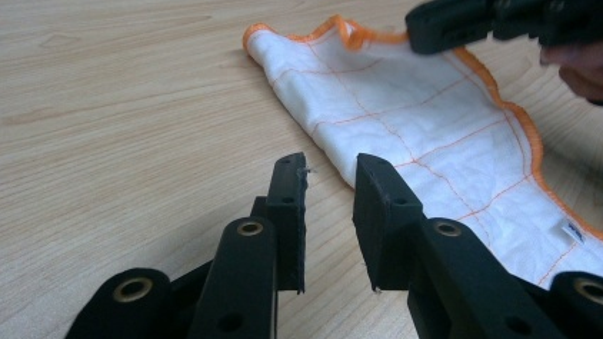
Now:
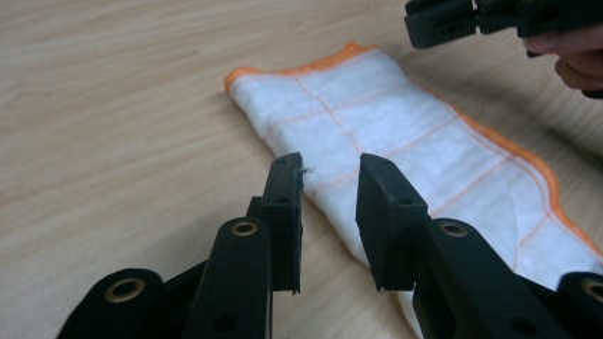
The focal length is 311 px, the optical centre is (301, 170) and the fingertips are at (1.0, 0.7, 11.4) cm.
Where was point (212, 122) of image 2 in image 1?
[227, 71]
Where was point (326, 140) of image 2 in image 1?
[332, 92]
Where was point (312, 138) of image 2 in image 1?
[320, 87]
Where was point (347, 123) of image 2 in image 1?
[351, 84]
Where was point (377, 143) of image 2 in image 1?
[377, 102]
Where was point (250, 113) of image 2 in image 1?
[265, 64]
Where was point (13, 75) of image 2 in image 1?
[47, 21]
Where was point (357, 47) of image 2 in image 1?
[357, 24]
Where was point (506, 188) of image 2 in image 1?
[491, 147]
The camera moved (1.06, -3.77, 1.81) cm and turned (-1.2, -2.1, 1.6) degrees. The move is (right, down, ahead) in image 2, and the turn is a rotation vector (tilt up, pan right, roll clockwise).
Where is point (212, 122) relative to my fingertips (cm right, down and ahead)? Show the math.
In image 1: (227, 71)
Lens distortion: small
Corrected for the turn = (227, 71) rotated by (1.2, 2.1, -1.6) degrees = (236, 67)
Shift in y = 67 - 122 = -55 px
Pixels from centre = 67 - 170 = -103 px
Depth = (focal length × move down - pixels from centre × move ahead) / shift = (311 × (-3.77) - (-103) × 1.81) / (-55) = (-1172.47 - (-186.43)) / (-55) = -986.04 / (-55) = 17.9 cm
Right of the camera = (x - centre x) × depth / focal length = (212 - 301) × 17.9 / 311 = -5.1 cm
Down from the camera = (y - centre y) × depth / focal length = (122 - 170) × 17.9 / 311 = -2.8 cm
From the fingertips = (right, down, depth) - fingertips = (-5.1, -2.8, 17.9) - (1.0, 0.7, 11.4) = (-6.1, -3.5, 6.5) cm
Would the fingertips close on that exact spot? no
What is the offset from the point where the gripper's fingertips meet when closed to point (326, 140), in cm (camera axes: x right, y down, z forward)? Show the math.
In image 1: (332, 92)
Lens distortion: small
Corrected for the turn = (332, 92) rotated by (1.2, 2.1, -1.6) degrees = (341, 84)
Shift in y = 84 - 140 = -56 px
Pixels from centre = 84 - 170 = -86 px
Depth = (focal length × move down - pixels from centre × move ahead) / shift = (311 × (-3.77) - (-86) × 1.81) / (-56) = (-1172.47 - (-155.66)) / (-56) = -1016.81 / (-56) = 18.2 cm
Right of the camera = (x - centre x) × depth / focal length = (326 - 301) × 18.2 / 311 = 1.5 cm
Down from the camera = (y - centre y) × depth / focal length = (140 - 170) × 18.2 / 311 = -1.8 cm
From the fingertips = (right, down, depth) - fingertips = (1.5, -1.8, 18.2) - (1.0, 0.7, 11.4) = (0.5, -2.5, 6.8) cm
Would the fingertips close on that exact spot? no
